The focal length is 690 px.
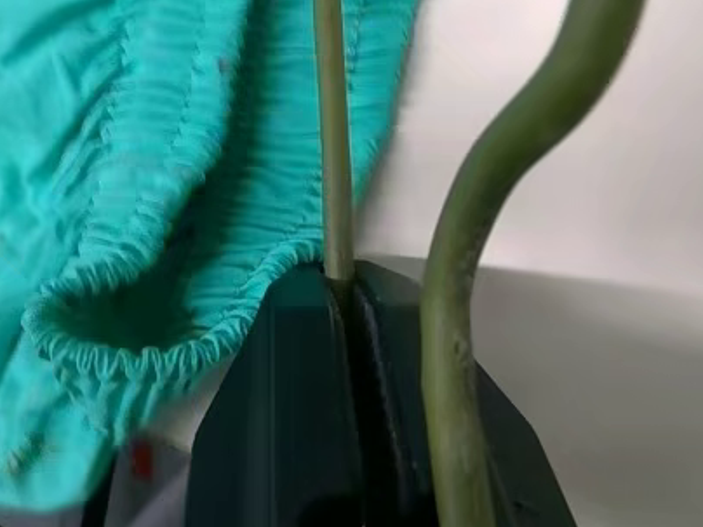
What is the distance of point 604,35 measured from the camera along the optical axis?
0.050 metres

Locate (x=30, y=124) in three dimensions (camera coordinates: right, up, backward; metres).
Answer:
(-0.055, 0.024, -0.111)

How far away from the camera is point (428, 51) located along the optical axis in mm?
105

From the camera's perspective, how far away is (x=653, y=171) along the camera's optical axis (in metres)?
0.101

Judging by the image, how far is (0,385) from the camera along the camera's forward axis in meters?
0.110

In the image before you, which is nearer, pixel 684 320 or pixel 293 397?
pixel 293 397

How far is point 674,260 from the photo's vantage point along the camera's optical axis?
10.2cm

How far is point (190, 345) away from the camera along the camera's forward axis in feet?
0.310

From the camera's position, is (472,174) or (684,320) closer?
(472,174)

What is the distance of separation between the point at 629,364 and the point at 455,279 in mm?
57

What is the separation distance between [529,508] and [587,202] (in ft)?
0.176

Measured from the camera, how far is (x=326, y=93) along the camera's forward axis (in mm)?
84

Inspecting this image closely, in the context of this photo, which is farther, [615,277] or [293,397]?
[615,277]

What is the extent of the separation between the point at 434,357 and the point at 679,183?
0.193 feet

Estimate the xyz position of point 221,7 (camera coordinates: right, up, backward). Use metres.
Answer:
(-0.020, 0.039, -0.100)

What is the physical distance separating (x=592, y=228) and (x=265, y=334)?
0.055 meters

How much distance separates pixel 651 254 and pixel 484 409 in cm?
4.6

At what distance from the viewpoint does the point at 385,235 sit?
4.19 inches

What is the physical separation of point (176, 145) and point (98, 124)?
0.017 meters

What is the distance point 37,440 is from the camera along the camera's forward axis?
4.09 inches

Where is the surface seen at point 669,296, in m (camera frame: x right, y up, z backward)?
(0.044, -0.004, -0.103)
